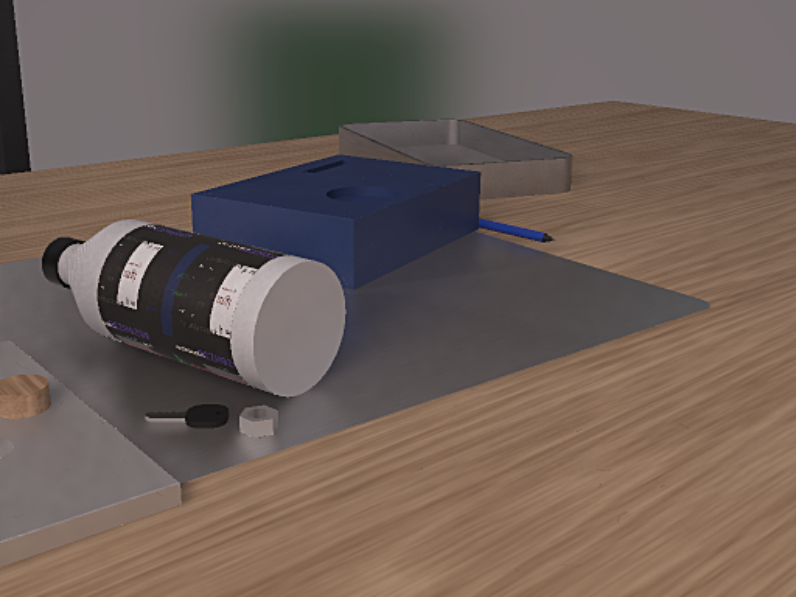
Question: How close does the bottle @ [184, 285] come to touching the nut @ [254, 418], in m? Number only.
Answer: 0.012

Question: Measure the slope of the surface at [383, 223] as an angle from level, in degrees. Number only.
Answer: 90

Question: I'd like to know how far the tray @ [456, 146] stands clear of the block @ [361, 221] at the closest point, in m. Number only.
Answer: 0.073

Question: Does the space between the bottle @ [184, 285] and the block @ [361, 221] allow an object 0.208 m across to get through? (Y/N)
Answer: N

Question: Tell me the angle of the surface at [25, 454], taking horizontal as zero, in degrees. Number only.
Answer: 0

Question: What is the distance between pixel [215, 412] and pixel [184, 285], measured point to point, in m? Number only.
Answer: 0.067

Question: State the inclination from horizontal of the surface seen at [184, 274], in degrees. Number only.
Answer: 46

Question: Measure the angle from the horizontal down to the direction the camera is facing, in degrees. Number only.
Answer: 19

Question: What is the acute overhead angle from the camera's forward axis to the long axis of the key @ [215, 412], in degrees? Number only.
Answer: 87

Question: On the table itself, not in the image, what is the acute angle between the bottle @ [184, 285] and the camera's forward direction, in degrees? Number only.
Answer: 54

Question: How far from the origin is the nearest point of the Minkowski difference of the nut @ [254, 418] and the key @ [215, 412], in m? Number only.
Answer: 0.009

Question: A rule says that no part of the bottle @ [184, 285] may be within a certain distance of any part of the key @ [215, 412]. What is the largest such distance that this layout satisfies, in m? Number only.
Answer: 0.016

